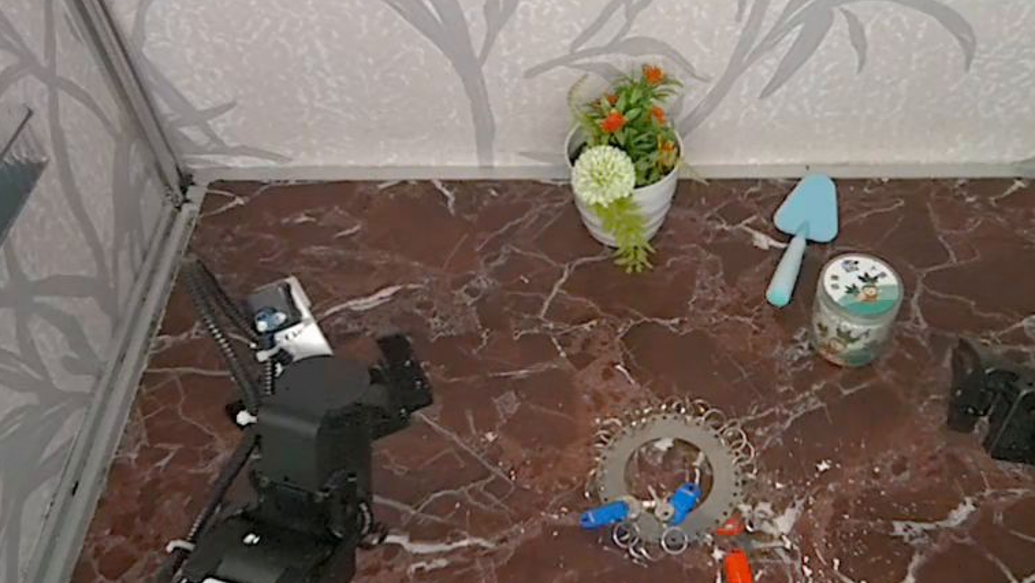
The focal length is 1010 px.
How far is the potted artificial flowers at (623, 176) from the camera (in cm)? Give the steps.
Real size ≈ 20.4 cm
Opposite edges: (623, 81), (623, 270)
Apparent size = 270 - 81 = 189 px
Distance = focal length * real size / apparent size = 1010 * 20.4 / 189 = 109.0 cm
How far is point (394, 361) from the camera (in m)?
0.761
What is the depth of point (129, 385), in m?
1.075
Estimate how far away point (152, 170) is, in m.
1.237
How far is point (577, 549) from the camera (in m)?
0.934
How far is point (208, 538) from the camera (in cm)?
60.1
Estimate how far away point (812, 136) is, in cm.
125.1
